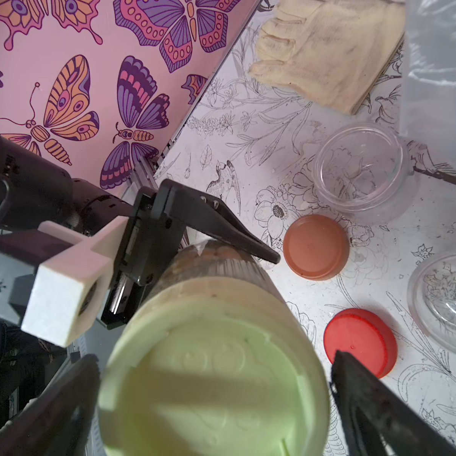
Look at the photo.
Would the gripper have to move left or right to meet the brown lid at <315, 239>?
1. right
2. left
1
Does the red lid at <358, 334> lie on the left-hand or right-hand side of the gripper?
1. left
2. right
2
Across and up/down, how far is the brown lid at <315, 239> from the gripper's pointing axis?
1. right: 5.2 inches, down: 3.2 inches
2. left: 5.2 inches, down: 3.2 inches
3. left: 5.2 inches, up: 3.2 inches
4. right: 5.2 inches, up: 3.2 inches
1
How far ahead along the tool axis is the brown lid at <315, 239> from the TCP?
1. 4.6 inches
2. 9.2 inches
2
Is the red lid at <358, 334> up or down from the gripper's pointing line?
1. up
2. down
2
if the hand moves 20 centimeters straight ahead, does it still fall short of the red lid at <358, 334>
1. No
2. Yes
1
